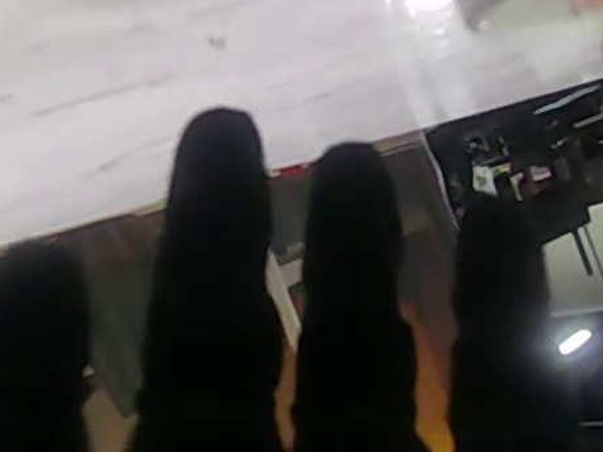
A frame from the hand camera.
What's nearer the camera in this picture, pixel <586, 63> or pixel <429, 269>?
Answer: Pixel <586, 63>.
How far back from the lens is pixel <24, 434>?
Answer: 11.1 cm.
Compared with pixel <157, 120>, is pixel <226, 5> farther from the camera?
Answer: No.
